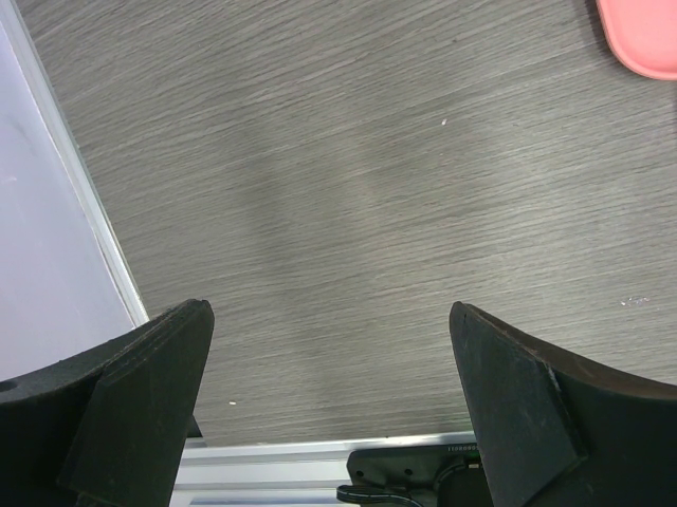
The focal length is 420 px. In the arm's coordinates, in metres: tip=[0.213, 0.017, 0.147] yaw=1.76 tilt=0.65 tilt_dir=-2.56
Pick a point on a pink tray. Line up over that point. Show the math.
Pink tray: pixel (640, 26)
Spot straight below the gripper: (389, 229)
Error right in the picture ≈ 0.122 m
Error up in the picture ≈ 0.112 m
Picture right, in the arm's axes = (cos(yaw), sin(yaw)) = (cos(1.76), sin(1.76)) = (-0.188, 0.982)
Picture up, in the arm's axes = (-sin(yaw), cos(yaw)) = (-0.982, -0.188)
Move = error right · picture right + error up · picture up = 0.122 · (-0.188, 0.982) + 0.112 · (-0.982, -0.188) = (-0.133, 0.099) m
Target = tip + move = (0.213, 0.017) + (-0.133, 0.099) = (0.080, 0.116) m
Distance to move = √((-0.133)² + 0.099²) = 0.166 m
Lined up before the move (within 0.02 m)? 0.166 ≥ 0.02, so no
